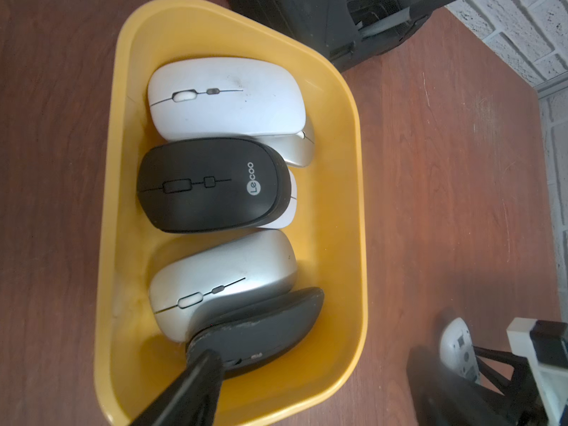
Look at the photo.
side shift to align with the dark mouse: 0.03 m to the left
approach-axis distance from the fingertips to the dark mouse: 0.05 m
